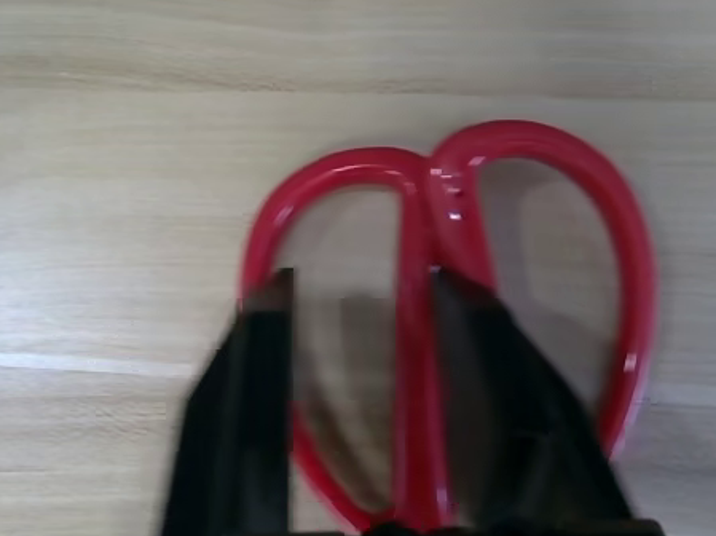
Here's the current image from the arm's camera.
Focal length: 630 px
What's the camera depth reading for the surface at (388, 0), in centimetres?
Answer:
15.2 cm
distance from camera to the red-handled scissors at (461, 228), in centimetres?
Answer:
12.5 cm
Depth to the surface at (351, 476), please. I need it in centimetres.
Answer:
14.1 cm
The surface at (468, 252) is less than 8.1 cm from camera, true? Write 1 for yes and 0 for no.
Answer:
0
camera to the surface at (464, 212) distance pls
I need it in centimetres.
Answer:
12.7 cm
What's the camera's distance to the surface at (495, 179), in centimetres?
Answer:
14.5 cm
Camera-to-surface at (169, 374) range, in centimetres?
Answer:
14.5 cm
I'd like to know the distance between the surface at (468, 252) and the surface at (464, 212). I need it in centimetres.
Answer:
0.8 cm
